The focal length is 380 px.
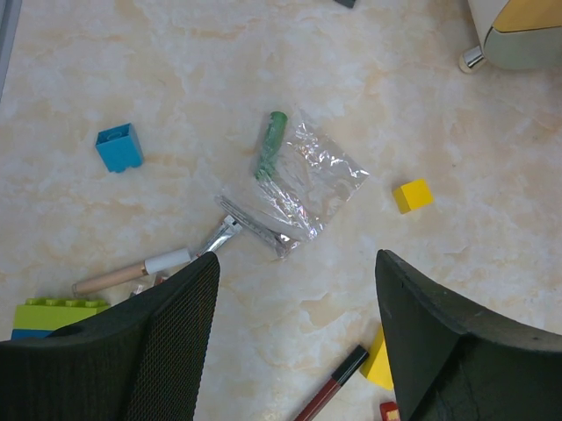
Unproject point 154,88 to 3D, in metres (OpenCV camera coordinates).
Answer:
(-0.127, -0.123, 0.385)

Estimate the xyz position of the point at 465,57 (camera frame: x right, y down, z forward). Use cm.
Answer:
(20.0, -16.5, 39.9)

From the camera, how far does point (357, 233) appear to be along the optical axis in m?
0.37

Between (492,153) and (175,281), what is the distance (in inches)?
15.23

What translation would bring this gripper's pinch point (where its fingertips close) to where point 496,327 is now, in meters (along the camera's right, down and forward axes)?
(0.037, 0.004, -0.075)

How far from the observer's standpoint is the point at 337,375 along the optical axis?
1.104ft

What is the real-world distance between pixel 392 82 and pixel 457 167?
114 millimetres

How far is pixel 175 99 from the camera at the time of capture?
38.4 cm

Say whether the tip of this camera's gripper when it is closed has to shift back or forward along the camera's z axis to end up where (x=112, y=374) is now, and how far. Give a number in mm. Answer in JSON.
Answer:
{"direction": "back", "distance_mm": 85}

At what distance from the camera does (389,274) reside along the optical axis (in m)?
0.13

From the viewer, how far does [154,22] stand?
398 millimetres

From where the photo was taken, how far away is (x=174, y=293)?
0.326 feet

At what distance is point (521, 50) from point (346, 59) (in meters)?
0.17

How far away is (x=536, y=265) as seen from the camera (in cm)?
37.2

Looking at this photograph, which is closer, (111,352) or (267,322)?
(111,352)

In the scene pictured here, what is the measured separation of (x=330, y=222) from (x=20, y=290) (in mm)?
289

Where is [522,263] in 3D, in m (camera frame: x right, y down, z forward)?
(0.245, 0.054, 0.371)

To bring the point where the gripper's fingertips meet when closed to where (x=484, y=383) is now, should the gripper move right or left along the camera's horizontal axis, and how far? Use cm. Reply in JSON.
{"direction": "right", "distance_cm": 2.9}

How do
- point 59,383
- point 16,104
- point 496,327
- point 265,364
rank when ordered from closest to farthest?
point 59,383, point 496,327, point 265,364, point 16,104

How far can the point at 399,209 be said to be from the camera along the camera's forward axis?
0.37 metres

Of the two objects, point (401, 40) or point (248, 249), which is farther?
point (401, 40)

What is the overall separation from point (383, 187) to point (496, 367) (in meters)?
0.33

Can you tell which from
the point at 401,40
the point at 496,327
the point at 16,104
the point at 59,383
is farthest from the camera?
the point at 401,40

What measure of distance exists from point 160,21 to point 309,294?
0.32 meters

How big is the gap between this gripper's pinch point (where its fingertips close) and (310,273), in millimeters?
217

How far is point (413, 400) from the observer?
0.10 metres

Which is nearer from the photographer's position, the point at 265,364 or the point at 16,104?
the point at 265,364
